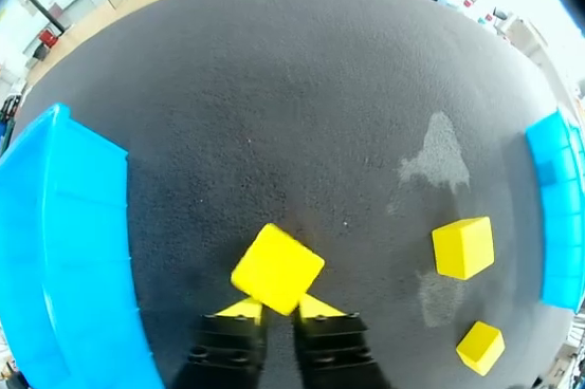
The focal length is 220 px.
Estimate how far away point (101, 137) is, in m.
0.10
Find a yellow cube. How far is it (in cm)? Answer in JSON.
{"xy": [278, 266], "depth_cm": 10.1}
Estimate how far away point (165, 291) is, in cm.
11.9
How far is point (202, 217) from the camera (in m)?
0.12
